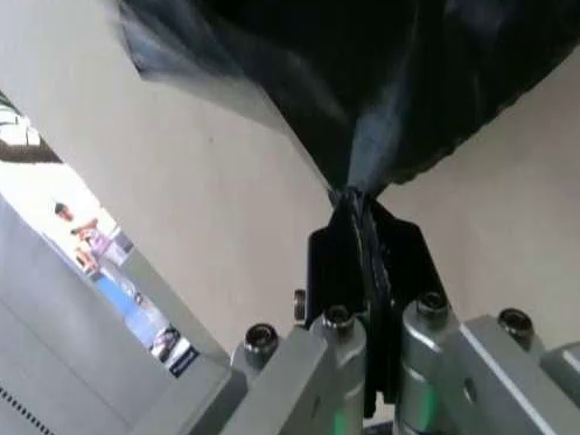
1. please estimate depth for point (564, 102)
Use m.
Close to 0.298 m.
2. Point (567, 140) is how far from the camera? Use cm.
Around 31.0 cm.
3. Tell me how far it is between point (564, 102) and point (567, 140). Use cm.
It comes to 2.8 cm.
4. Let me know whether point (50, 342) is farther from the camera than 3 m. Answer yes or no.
no
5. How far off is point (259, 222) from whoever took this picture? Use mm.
Point (259, 222) sits about 519 mm away.
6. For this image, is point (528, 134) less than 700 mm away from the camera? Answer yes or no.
yes
